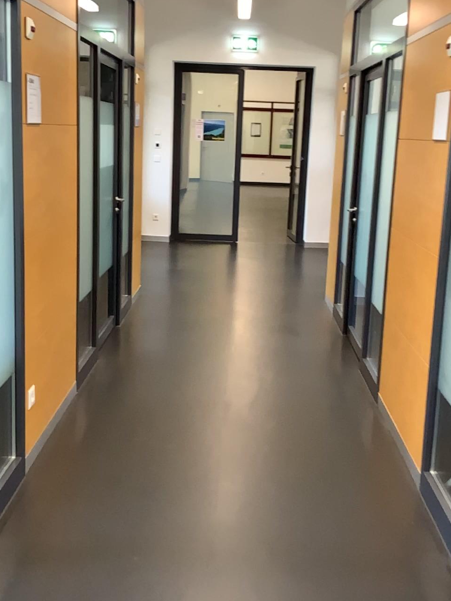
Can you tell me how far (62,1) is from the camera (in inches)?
136

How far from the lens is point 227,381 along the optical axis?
4696 mm

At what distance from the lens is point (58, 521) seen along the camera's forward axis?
3.06 m

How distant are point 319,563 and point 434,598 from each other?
426 millimetres

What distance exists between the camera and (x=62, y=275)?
389cm

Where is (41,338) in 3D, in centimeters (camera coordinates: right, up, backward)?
(-92, -19, -376)

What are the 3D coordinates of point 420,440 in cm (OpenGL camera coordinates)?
(90, -64, -347)

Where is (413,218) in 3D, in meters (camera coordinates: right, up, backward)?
(0.92, 0.40, -3.62)

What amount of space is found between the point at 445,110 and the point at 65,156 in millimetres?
1859

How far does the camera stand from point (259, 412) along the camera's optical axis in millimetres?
4227

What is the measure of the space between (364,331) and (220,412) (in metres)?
1.30

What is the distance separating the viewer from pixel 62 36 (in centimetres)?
350

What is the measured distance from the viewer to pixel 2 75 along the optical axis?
10.1 feet

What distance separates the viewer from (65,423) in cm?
398

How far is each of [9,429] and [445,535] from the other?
76.1 inches

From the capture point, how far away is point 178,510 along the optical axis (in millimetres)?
3167

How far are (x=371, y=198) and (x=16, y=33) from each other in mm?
2549
